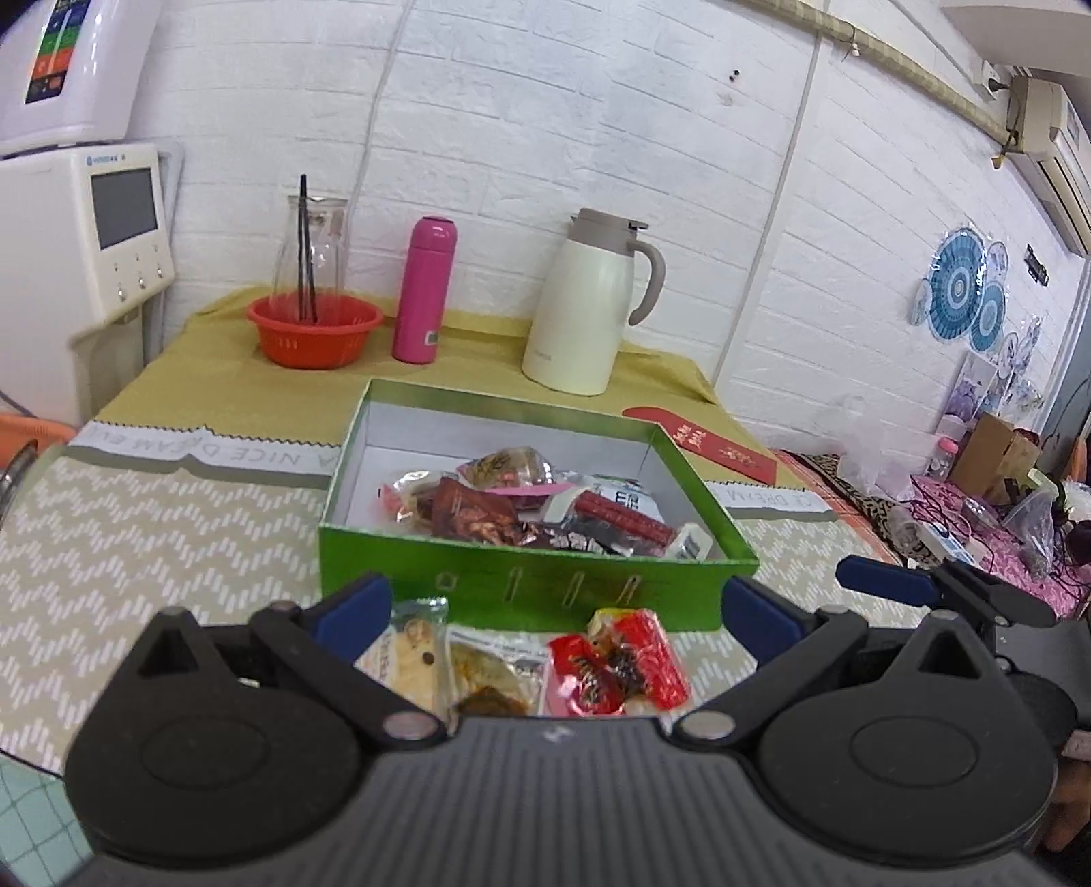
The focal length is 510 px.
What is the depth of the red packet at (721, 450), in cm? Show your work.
Real span ≈ 22.6 cm
Edges: (629, 408), (776, 475)
Span in the image = sqrt((776 - 629)^2 + (475 - 408)^2) = 162 px
Depth = focal length * real span / span in the image = 510 * 22.6 / 162 = 71.1 cm
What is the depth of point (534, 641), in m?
0.300
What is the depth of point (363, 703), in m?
0.063
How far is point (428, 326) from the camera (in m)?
0.648
